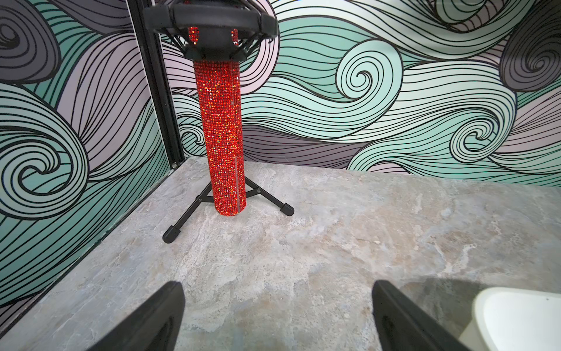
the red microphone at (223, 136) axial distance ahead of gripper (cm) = 15.0
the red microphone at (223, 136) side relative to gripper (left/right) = left
